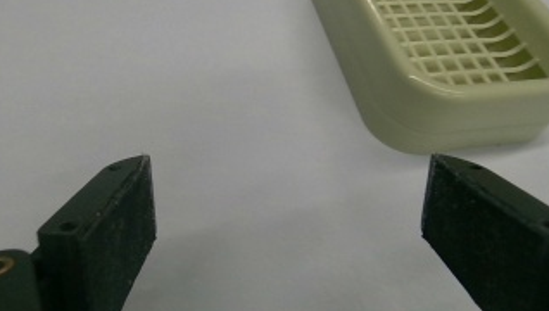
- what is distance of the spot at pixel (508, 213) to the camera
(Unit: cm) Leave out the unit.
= 7.4
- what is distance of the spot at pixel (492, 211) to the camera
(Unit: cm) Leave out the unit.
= 7.7
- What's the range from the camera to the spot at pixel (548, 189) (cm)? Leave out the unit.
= 15.7
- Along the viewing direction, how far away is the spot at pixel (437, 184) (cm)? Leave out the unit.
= 9.5
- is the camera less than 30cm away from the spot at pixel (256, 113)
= Yes
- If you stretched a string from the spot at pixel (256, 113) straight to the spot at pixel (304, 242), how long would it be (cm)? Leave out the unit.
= 5.9
